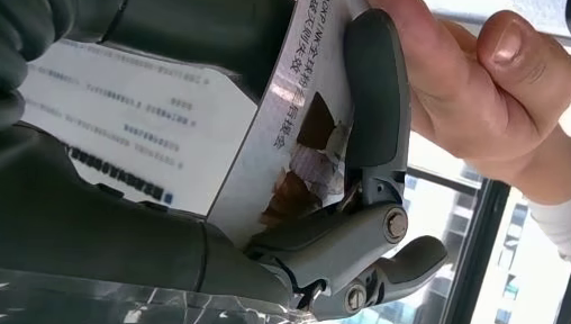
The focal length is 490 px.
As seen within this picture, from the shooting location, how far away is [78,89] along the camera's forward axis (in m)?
3.662

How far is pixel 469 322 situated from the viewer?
126.82 inches

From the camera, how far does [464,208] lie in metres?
3.381

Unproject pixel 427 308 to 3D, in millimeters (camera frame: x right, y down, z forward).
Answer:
(1025, 1055, 3438)

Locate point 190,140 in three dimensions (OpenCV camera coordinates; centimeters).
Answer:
(-59.7, -14.6, 324.5)

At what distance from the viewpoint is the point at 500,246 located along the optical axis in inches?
127.02

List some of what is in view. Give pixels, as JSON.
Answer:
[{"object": "ID card", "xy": [302, 65]}]

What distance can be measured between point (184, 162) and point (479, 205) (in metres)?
1.977

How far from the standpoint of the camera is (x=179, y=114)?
3.299 m

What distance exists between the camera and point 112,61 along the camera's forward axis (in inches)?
139.78

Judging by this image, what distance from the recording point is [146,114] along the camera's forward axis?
11.184ft

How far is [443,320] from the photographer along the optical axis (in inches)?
127.32
